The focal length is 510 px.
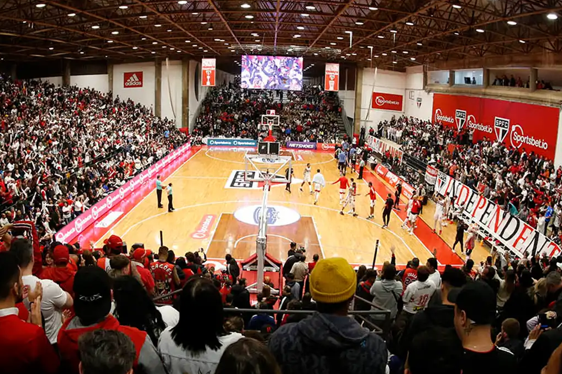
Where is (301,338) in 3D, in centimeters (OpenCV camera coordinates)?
(10, 75, 250)

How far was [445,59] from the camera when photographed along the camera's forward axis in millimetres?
35010

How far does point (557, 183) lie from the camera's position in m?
20.1

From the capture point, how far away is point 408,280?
8.39m

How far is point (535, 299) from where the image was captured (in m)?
5.97

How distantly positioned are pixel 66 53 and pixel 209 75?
1082 cm

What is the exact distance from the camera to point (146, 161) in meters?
30.0

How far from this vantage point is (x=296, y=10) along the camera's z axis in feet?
70.0

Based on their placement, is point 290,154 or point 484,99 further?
point 290,154

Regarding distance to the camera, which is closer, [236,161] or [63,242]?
[63,242]

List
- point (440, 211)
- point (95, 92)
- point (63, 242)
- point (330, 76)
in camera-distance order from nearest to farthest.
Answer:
point (63, 242), point (440, 211), point (330, 76), point (95, 92)

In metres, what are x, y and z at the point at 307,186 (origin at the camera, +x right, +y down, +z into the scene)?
(1.46, -0.01, 27.73)

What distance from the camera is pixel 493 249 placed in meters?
17.5

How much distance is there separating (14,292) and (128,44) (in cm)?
3168

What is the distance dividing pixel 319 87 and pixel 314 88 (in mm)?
878

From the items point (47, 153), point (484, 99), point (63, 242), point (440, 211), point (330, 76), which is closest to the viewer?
point (63, 242)

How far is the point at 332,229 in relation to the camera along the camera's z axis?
20.1 m

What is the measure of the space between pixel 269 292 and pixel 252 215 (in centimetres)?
1316

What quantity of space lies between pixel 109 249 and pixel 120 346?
682cm

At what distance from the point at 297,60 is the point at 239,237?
2178 cm

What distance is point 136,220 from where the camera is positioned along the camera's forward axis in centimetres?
2041

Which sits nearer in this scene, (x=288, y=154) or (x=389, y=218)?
(x=389, y=218)

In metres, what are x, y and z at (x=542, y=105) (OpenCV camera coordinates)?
(12.35, -3.85, 23.71)
